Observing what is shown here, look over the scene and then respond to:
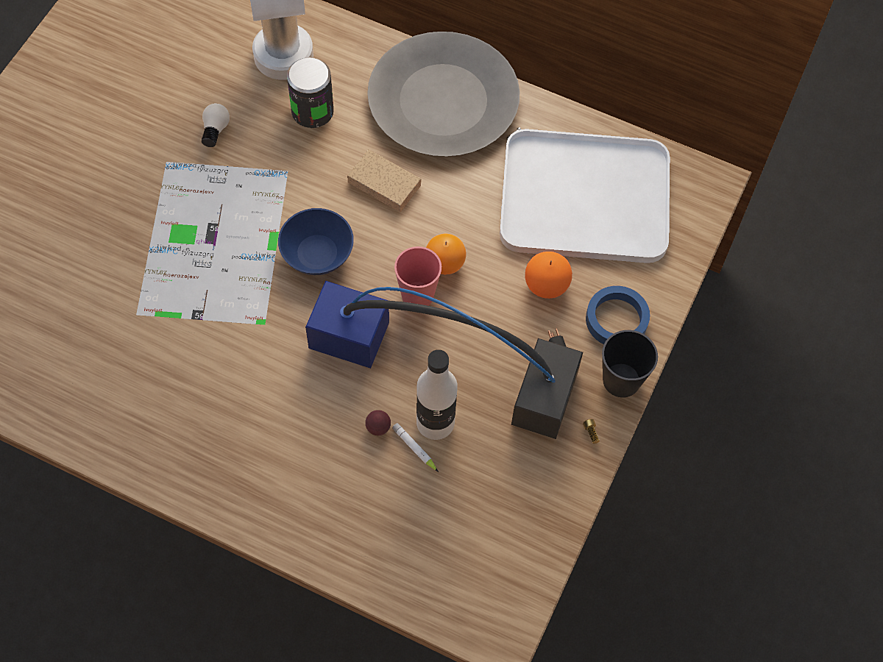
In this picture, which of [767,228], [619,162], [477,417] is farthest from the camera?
[767,228]

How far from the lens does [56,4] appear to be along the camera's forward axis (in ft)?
8.259

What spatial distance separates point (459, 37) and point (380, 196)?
1.180 ft

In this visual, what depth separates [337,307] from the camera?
7.093 ft

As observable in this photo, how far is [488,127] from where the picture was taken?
7.883 feet

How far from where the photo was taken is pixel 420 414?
2.093 meters

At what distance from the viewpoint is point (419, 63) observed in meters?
2.467

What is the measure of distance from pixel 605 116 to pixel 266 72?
60.6 centimetres

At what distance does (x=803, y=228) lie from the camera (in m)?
3.251

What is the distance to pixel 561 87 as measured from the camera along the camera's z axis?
287.6 cm

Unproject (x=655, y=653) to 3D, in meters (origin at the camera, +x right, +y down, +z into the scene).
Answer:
(0.433, 0.653, 2.795)

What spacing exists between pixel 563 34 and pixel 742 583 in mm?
1183

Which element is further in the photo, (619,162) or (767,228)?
(767,228)

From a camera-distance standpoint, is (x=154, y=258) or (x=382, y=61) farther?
(x=382, y=61)

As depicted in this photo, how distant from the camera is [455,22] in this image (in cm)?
285.3

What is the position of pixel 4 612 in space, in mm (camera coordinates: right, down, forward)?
(-887, 572, 2804)

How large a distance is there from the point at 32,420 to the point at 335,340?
490mm

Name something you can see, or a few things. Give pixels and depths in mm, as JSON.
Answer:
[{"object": "bulb", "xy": [214, 123], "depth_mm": 2363}, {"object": "plate", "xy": [443, 93], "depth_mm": 2442}]
